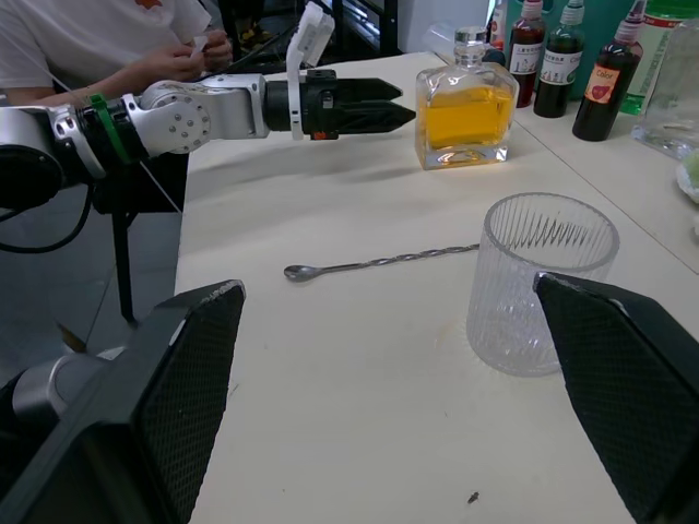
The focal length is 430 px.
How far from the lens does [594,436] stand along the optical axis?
0.262ft

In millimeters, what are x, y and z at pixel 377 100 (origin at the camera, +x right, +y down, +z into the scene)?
(29, -154, 416)

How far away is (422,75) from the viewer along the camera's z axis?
0.415 metres

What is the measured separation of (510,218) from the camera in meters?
0.258

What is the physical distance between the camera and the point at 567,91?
0.495 metres

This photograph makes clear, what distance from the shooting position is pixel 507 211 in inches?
10.03

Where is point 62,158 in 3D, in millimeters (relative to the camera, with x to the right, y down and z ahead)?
(-248, -88, 371)

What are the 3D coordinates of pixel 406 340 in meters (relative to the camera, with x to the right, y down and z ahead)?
(0.041, 0.056, 0.298)

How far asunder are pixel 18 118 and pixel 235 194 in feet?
0.609

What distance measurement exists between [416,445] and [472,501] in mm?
39

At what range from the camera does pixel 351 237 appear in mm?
379

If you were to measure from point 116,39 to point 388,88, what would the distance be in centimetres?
78.9

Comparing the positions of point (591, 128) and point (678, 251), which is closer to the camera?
point (678, 251)

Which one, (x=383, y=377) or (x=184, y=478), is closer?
(x=184, y=478)

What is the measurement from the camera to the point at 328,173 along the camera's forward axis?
455 millimetres

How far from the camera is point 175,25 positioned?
1.008m

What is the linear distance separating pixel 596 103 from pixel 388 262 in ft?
0.980

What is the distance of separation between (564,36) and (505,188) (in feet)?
0.646

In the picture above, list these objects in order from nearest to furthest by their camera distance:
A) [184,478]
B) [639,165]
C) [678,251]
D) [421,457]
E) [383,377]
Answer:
[184,478], [421,457], [383,377], [678,251], [639,165]

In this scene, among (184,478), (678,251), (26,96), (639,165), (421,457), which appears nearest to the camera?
(184,478)

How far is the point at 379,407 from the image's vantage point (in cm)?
26.3

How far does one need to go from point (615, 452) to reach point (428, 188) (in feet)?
1.205
